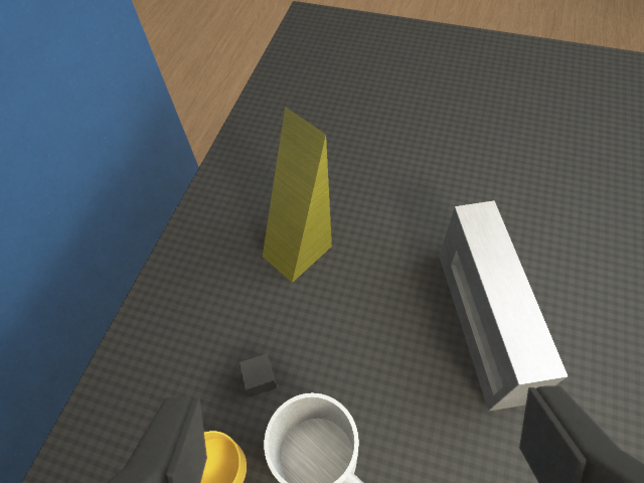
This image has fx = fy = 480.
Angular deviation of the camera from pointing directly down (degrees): 31 degrees
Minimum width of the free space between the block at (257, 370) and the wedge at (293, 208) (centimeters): 8.7 centimetres
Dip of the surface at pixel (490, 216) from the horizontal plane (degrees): 0 degrees
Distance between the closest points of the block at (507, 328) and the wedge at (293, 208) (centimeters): 11.6 centimetres
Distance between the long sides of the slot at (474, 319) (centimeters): 3.0 centimetres
